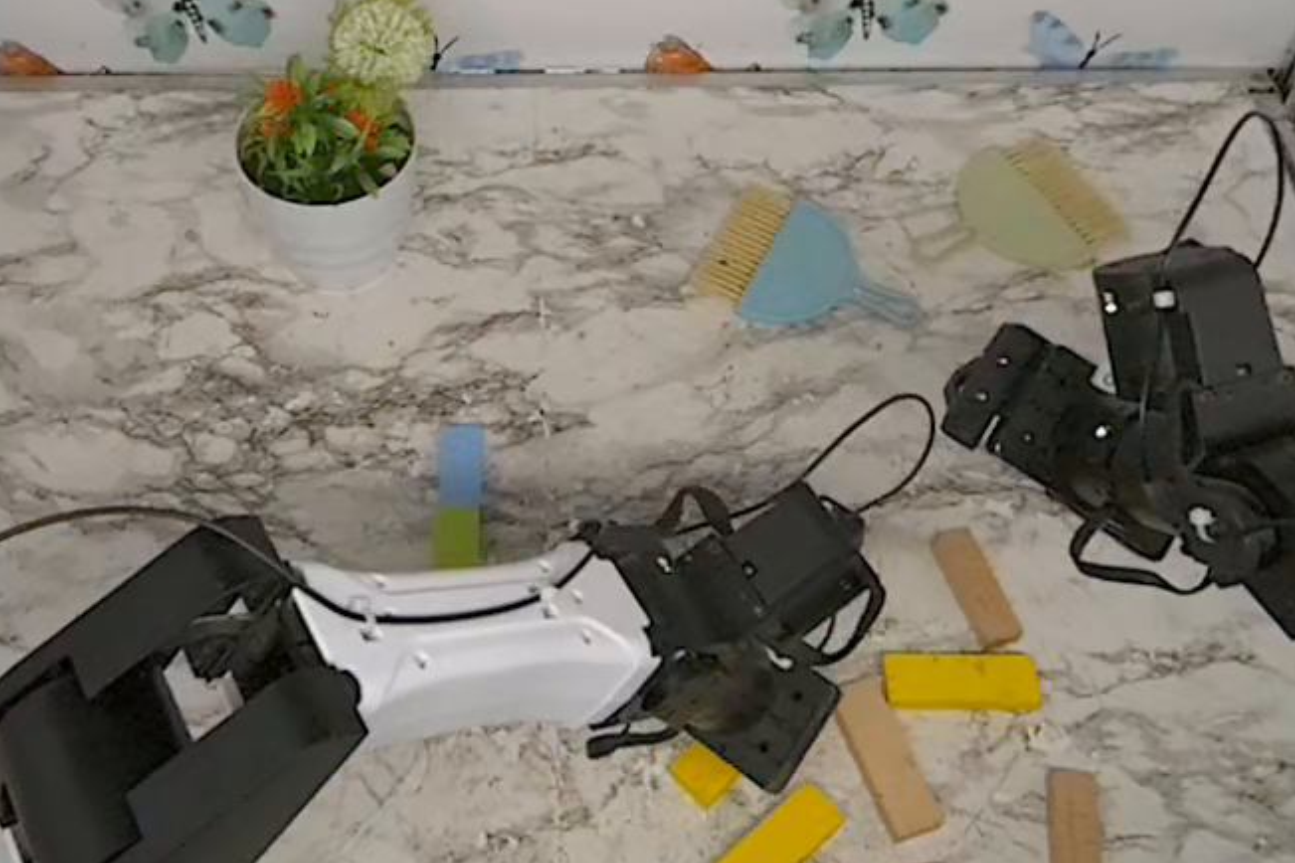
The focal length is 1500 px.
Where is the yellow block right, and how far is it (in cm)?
(914, 677), 90.8 cm
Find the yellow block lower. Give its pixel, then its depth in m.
(768, 854), 0.844 m
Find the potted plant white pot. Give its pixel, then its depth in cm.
(327, 152), 97.6 cm
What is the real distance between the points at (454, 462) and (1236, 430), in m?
0.522
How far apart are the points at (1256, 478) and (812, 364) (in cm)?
49.6
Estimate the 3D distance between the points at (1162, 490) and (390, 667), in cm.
32.4
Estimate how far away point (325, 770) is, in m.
0.482
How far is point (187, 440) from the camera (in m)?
1.024
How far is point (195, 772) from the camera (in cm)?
48.0
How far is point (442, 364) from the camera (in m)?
1.061
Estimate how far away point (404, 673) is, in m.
0.520
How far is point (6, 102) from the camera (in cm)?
124.4
